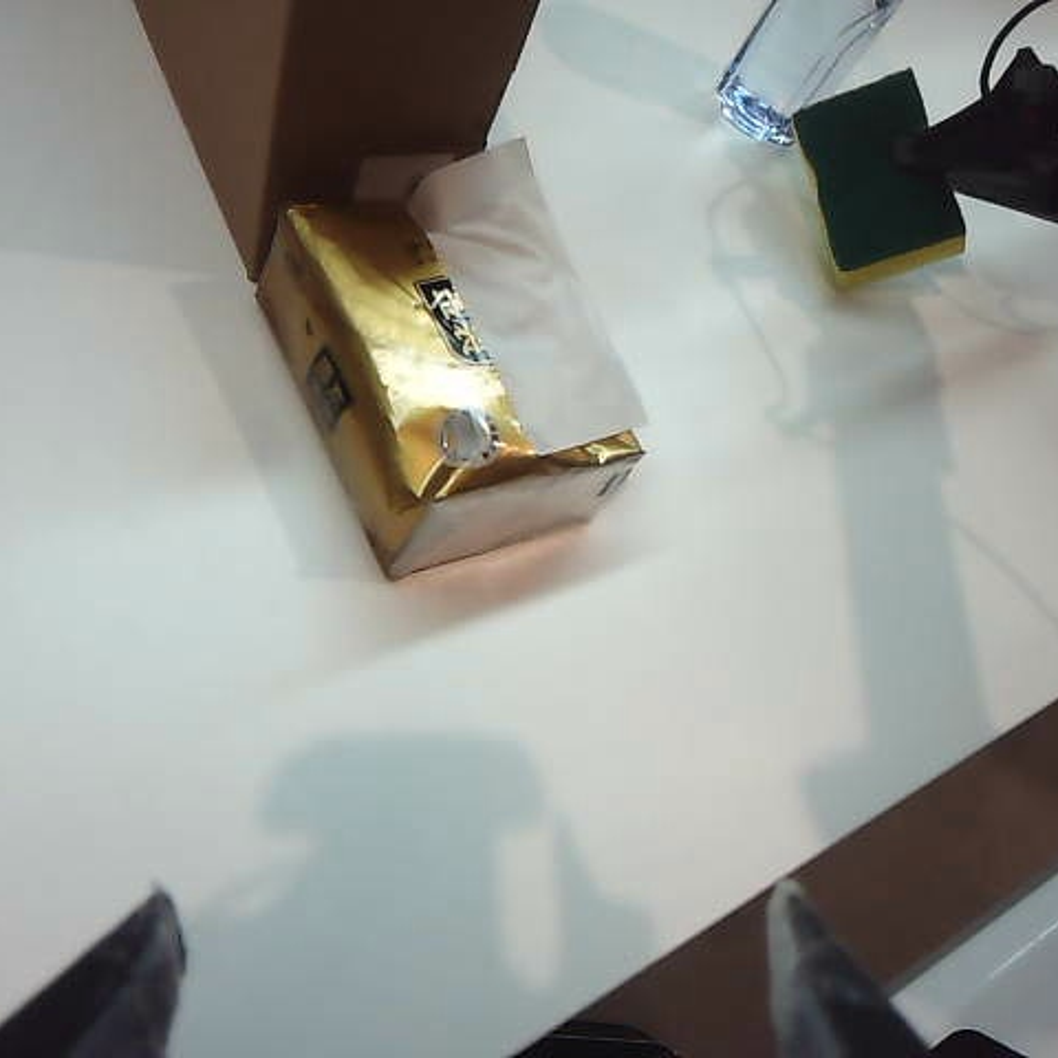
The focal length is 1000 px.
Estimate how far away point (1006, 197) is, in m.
0.532
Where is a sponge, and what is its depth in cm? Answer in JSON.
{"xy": [876, 177], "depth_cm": 54.7}
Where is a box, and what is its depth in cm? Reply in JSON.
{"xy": [333, 89], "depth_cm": 34.5}
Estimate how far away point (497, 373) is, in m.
0.367
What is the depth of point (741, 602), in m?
0.445
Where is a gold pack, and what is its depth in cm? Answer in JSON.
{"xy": [448, 386], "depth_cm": 35.7}
